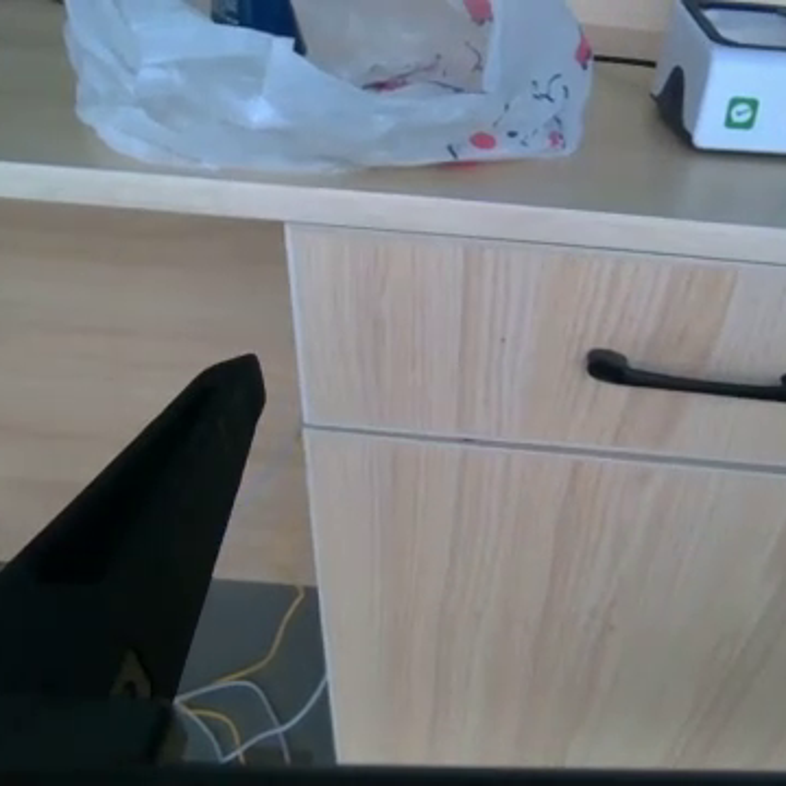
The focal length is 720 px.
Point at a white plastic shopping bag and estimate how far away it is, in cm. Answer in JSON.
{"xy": [330, 79], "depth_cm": 27.0}
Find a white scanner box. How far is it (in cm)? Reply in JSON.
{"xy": [765, 70], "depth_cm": 40.0}
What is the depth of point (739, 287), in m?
0.36
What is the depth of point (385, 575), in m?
0.52
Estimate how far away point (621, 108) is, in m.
0.48
